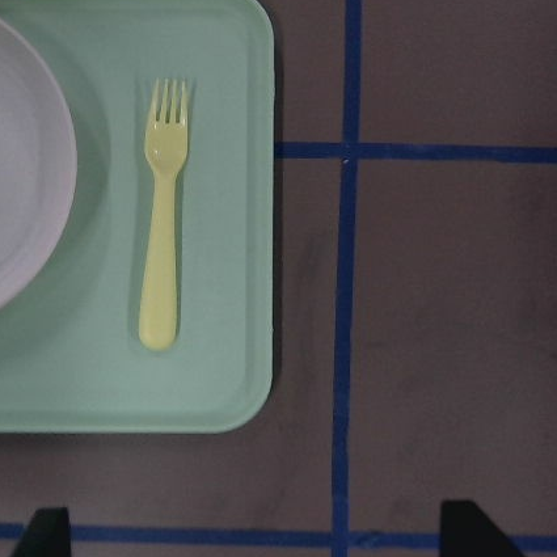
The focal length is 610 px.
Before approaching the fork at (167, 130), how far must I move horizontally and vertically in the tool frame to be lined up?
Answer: Left by 3.7 centimeters and up by 13.7 centimeters.
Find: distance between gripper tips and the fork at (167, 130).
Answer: 25.8 centimeters.
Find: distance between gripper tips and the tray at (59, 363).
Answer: 22.6 centimeters.
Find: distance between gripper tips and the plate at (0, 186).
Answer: 27.2 centimeters.
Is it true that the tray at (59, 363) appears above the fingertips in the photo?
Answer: Yes.
